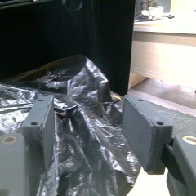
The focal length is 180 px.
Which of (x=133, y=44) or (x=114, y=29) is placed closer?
(x=114, y=29)

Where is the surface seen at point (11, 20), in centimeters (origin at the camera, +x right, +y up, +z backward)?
(-60.5, 54.5, -117.1)

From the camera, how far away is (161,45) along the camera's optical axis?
5.293ft

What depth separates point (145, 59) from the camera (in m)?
1.782

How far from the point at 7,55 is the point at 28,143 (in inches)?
54.06

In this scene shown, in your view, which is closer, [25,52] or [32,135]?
[32,135]

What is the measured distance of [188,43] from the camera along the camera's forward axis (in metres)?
1.458

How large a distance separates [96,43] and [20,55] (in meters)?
0.666

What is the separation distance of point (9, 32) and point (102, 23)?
2.423ft

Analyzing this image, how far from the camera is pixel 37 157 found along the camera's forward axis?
0.073 meters

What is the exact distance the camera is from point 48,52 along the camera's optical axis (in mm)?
1487

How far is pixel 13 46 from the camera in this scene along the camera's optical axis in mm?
1246

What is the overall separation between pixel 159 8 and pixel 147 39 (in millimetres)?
348

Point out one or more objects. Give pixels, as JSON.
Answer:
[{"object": "crumpled bag", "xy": [72, 134]}]

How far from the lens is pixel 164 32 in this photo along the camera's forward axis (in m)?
1.541

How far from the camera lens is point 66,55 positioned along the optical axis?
5.383ft

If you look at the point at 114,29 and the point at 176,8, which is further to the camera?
the point at 176,8

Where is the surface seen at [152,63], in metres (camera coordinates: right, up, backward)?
(0.501, 0.327, -1.751)
